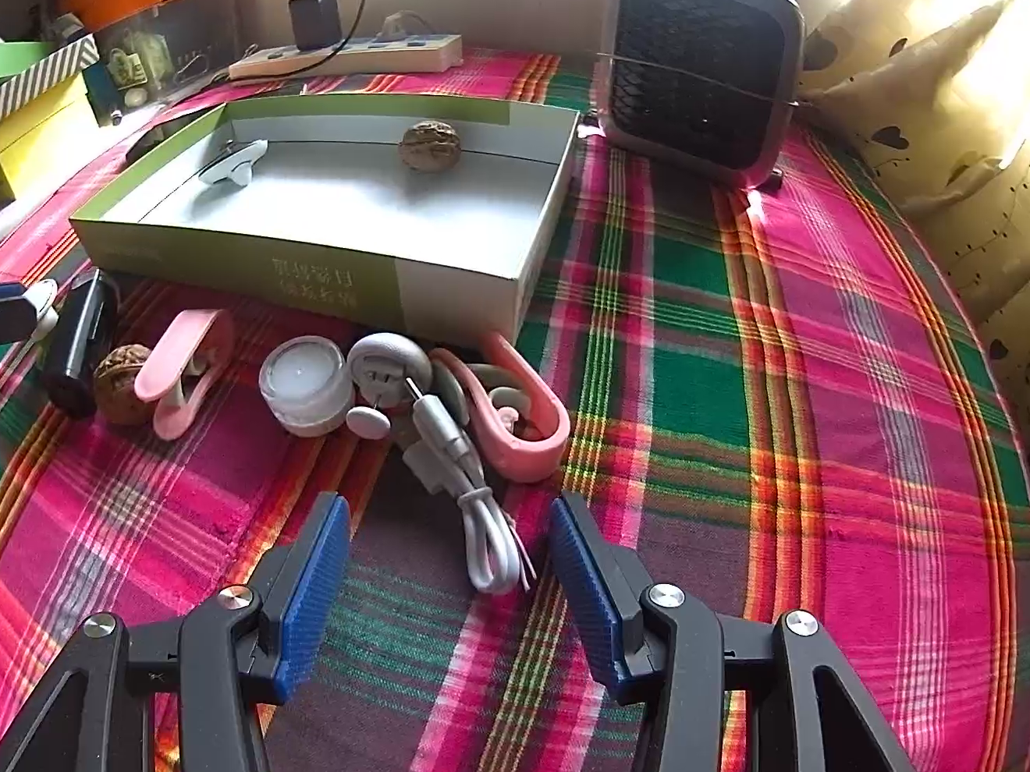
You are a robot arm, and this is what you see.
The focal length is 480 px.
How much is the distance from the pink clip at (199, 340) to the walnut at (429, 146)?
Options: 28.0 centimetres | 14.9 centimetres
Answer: 14.9 centimetres
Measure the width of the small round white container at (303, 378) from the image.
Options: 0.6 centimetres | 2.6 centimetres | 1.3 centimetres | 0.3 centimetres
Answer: 2.6 centimetres
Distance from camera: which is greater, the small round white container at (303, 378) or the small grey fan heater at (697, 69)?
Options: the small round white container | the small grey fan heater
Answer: the small grey fan heater
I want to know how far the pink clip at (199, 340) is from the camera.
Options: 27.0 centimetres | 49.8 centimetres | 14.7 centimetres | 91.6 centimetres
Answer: 14.7 centimetres
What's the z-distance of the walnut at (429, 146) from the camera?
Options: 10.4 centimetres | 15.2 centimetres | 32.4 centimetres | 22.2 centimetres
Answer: 22.2 centimetres
